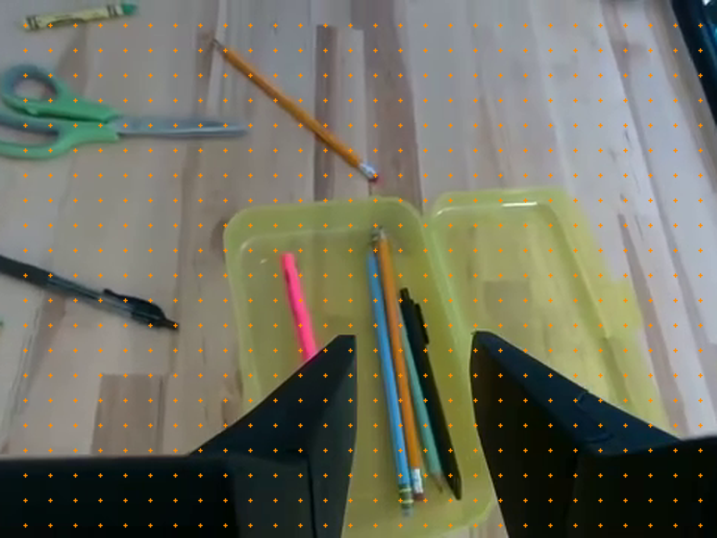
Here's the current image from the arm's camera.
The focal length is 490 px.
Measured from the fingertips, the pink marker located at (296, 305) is twenty-three centimetres away.
